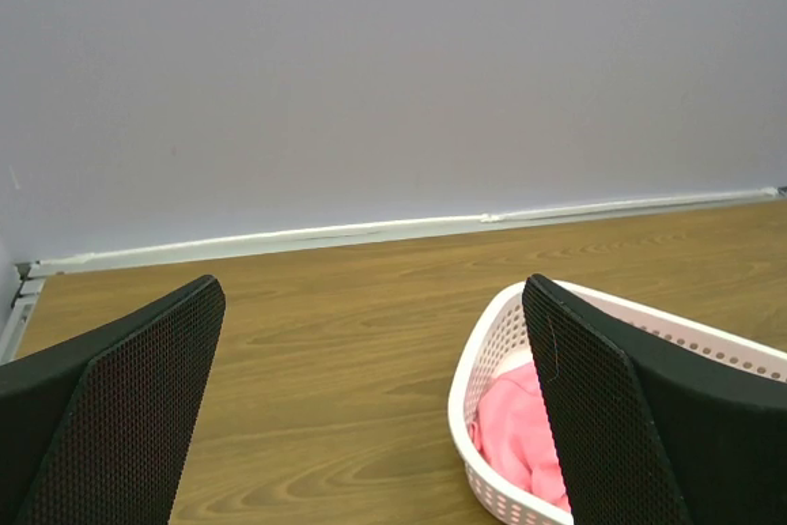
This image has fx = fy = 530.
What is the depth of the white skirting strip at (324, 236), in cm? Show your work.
Real size: about 114.5 cm
Edges: (32, 268), (777, 189)
Size in the image = sqrt((777 - 32)^2 + (268 - 189)^2) = 749 px
Depth = focal length * real size / size in the image = 530 * 114.5 / 749 = 81.0 cm
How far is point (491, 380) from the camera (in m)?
0.53
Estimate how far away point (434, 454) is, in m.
0.47
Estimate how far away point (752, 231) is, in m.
0.79
